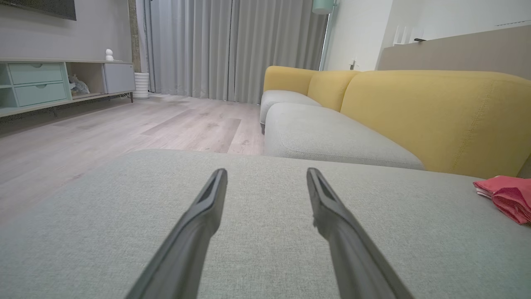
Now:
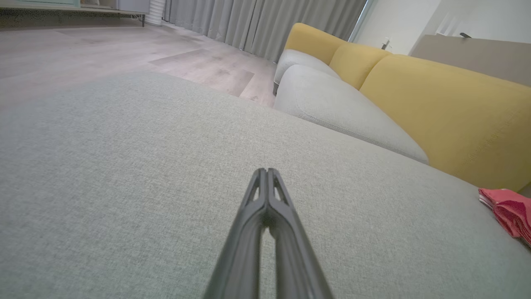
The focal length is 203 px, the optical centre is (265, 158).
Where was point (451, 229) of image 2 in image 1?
[449, 236]
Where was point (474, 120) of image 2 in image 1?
[450, 114]
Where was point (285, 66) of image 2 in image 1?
[266, 107]
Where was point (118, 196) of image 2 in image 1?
[114, 288]
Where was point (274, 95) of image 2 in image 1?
[263, 135]
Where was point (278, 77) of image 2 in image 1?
[263, 117]
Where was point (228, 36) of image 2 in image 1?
[211, 91]
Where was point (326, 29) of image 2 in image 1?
[296, 64]
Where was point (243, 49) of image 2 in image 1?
[227, 99]
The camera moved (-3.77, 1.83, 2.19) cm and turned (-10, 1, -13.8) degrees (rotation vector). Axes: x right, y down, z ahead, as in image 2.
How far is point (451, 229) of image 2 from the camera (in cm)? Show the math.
In image 1: (449, 236)
Lens distortion: too large to triangulate
Estimated depth ≈ 27.8 cm
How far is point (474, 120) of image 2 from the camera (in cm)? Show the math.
In image 1: (450, 114)
Lens distortion: too large to triangulate
Estimated depth ≈ 65.6 cm
